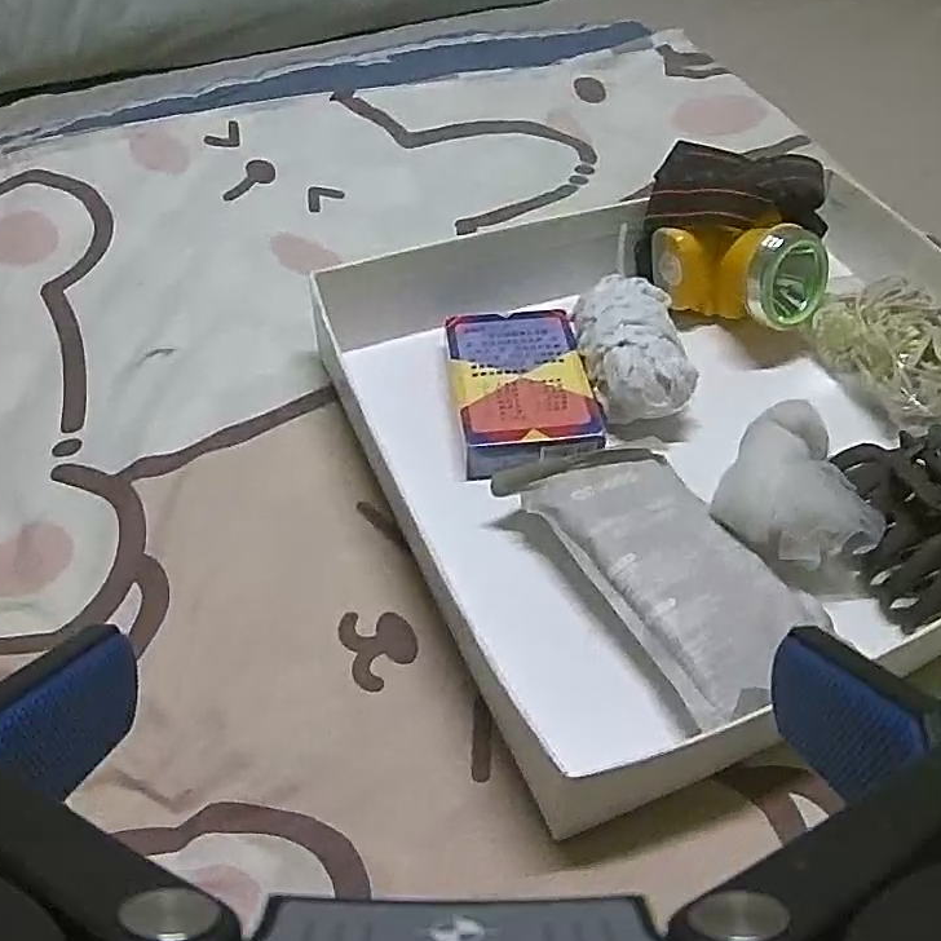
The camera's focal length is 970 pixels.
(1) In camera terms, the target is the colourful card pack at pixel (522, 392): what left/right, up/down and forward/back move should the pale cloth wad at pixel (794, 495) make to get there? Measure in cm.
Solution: 9.9 cm left, 4.0 cm up, 7.0 cm forward.
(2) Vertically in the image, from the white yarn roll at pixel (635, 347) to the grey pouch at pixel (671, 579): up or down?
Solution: Down.
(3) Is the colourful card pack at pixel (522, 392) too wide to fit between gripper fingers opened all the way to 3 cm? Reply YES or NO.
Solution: YES.
